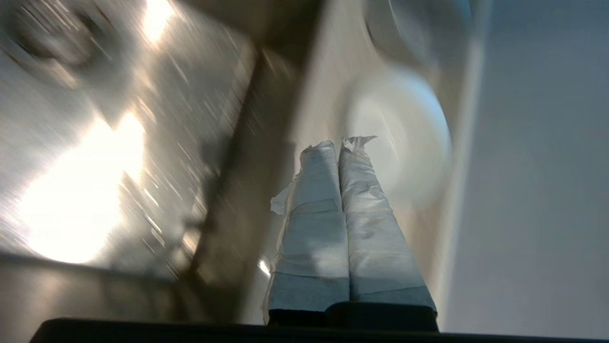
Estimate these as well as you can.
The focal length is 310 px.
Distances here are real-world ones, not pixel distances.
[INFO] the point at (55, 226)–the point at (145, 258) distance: 4.3 inches
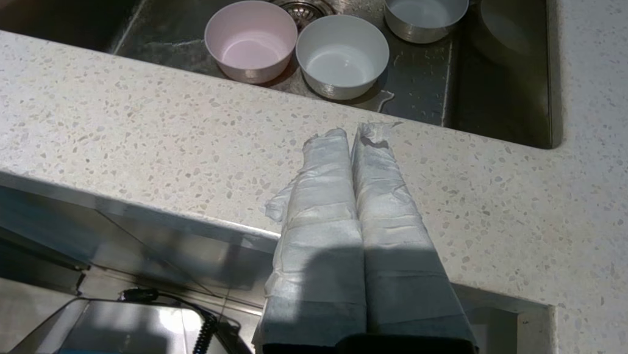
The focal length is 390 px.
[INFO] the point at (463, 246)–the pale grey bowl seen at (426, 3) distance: 18.9 inches
